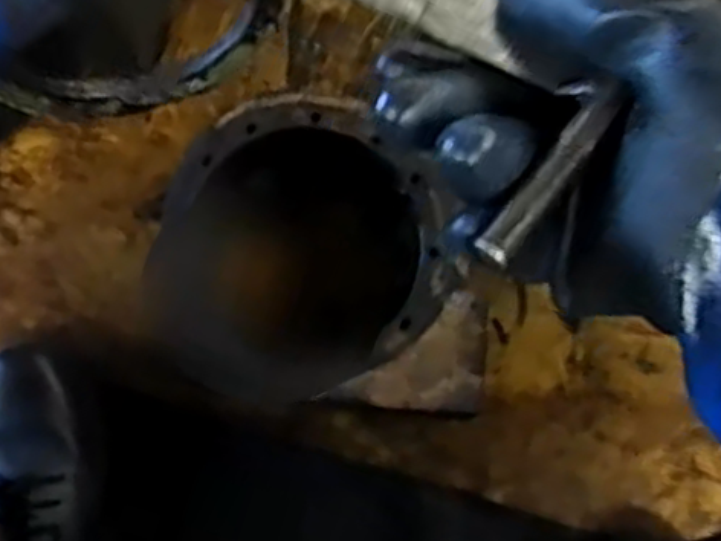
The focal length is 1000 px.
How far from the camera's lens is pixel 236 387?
0.801 m

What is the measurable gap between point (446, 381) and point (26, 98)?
0.347 m

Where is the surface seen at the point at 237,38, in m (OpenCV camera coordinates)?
(-0.066, -0.123, 0.532)

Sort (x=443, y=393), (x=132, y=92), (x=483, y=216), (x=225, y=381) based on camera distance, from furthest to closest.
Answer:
(x=225, y=381) > (x=443, y=393) > (x=132, y=92) > (x=483, y=216)

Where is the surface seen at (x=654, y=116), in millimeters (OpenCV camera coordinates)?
(76, -40, 260)

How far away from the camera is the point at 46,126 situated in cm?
86.1

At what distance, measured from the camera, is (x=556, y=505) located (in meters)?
0.801

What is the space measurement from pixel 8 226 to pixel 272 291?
23.7 cm

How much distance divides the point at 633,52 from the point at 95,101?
350mm

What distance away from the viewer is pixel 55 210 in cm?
84.4

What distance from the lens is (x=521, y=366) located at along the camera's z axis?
2.692ft

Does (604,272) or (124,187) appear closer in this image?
(604,272)

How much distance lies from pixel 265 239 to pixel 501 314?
202mm

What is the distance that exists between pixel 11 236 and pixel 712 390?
0.691m

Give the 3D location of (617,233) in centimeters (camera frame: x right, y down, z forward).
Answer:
(7.0, -1.0, 27.2)

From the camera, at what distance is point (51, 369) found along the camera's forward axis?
2.542ft

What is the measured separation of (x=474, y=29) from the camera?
1.010ft

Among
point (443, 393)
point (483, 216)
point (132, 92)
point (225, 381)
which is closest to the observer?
point (483, 216)

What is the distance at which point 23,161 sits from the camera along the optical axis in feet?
2.815

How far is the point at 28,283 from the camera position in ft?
2.705

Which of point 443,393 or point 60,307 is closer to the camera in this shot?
point 443,393

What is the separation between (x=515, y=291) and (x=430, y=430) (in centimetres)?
13.3

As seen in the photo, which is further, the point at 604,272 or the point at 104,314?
the point at 104,314
